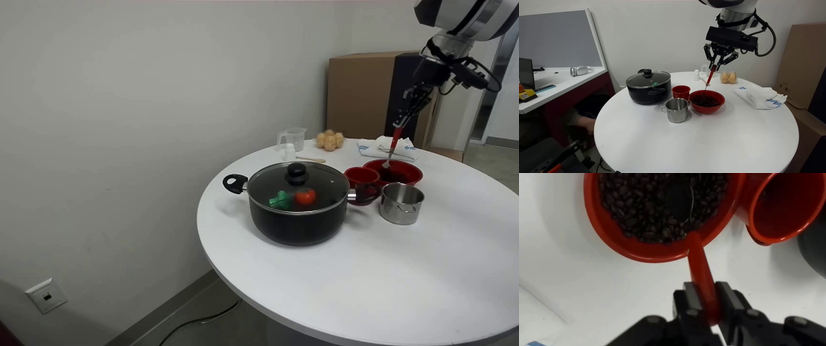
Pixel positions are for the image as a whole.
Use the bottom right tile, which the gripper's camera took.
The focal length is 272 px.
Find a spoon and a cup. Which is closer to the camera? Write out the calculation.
Spoon: at (699, 260), depth ≈ 17.8 cm
Cup: at (788, 202), depth ≈ 31.6 cm
Comparison: 17.8 < 31.6
Answer: spoon
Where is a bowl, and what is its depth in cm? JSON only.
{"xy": [590, 197], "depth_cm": 25.1}
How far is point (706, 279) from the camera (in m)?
0.164
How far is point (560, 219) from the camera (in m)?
0.302
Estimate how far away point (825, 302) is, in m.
0.551
